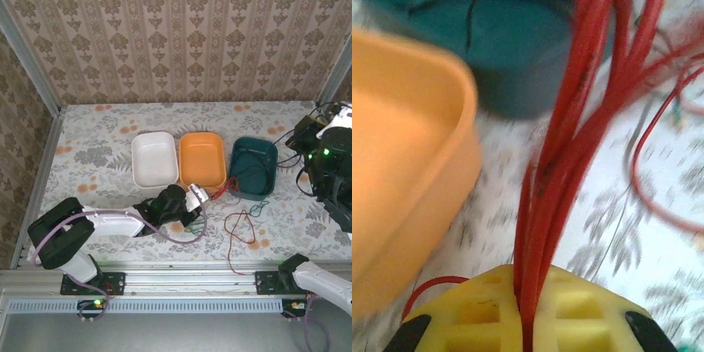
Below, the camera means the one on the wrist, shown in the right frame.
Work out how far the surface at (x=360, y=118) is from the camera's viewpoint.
Close to 0.234 metres.
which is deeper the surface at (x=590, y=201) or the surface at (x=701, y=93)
The surface at (x=701, y=93) is more distant.
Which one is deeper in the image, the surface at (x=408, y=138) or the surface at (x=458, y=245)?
It's the surface at (x=408, y=138).
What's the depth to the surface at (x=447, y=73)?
Roughly 0.167 metres from the viewpoint.
